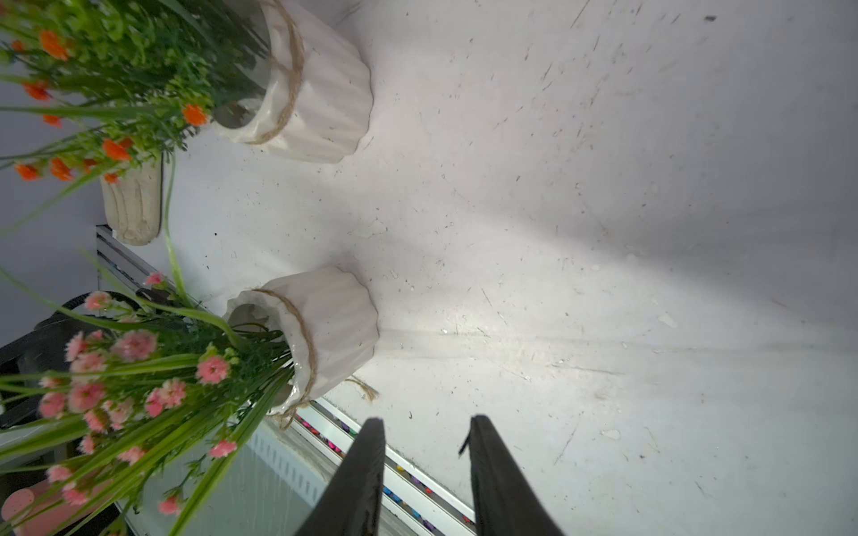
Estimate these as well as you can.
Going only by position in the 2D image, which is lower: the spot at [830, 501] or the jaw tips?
the spot at [830, 501]
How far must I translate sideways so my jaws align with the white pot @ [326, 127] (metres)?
0.069 to the left
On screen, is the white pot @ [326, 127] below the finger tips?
no
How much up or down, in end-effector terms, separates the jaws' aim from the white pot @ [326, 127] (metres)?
0.073 up
